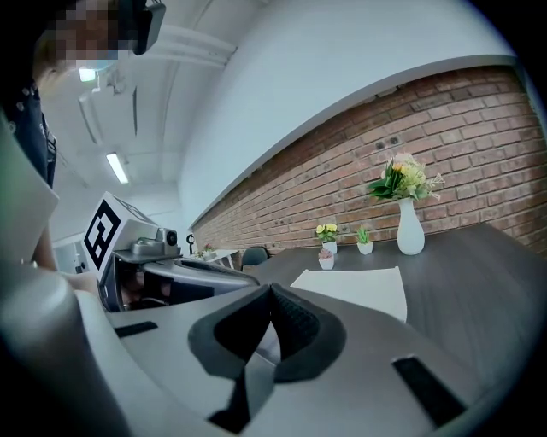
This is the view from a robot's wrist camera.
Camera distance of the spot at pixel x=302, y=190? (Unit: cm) 77.4 cm, roughly.
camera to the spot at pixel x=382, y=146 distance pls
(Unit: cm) It's roughly 43.6 cm from the lens.
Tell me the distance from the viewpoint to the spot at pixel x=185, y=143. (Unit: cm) The depth is 195.8 cm.
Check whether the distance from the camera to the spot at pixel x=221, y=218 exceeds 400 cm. no
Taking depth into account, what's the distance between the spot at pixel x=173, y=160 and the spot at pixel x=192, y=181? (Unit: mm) Around 1304 mm, point to point.
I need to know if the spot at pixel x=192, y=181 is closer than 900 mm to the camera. no
